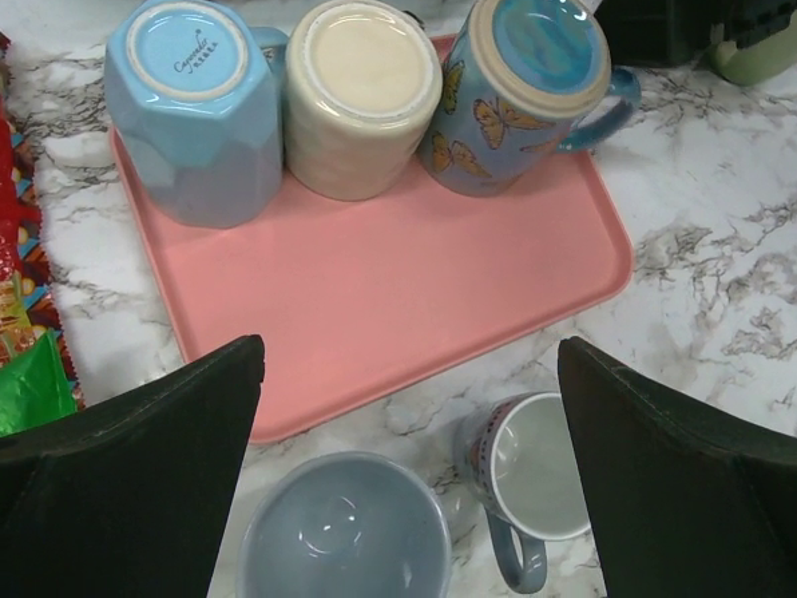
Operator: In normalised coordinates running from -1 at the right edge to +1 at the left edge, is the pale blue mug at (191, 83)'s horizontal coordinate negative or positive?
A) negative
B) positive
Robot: B
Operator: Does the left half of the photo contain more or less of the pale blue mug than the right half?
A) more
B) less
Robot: A
